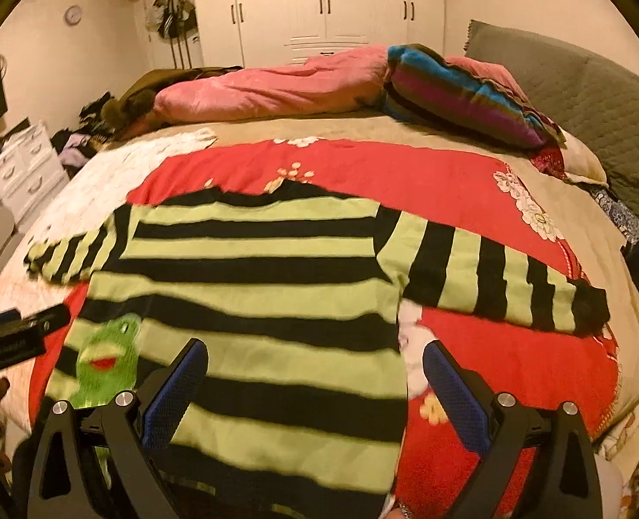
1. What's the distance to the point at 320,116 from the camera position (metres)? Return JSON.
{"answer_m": 0.772}
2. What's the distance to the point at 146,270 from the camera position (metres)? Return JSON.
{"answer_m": 0.319}
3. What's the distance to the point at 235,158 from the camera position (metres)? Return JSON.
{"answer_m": 0.529}
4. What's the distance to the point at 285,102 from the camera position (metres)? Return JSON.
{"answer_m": 0.735}
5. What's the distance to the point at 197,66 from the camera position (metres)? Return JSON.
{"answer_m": 2.263}
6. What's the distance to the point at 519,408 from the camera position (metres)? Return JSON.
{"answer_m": 0.056}
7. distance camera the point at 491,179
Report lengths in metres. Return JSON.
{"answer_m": 0.468}
